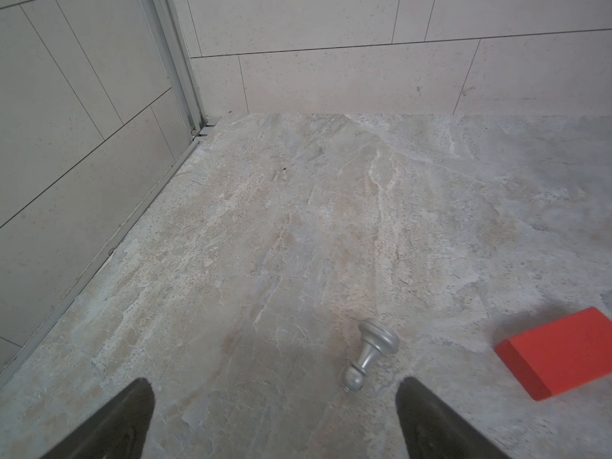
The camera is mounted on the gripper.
How far do I shift left or right to line up with the red block seen at <575, 349>?
Answer:
Right: 16.0 cm
How far do I shift left or right to line up with the small silver knob seen at <379, 340>?
Answer:
Right: 5.9 cm
From the tips of the fingers, how far forward along the approach axis is the red block seen at <575, 349>?
Answer:
3.5 cm
How far is the small silver knob seen at <379, 340> in front of your fingers, counting only the gripper's forward direction?
Answer:
4.4 cm
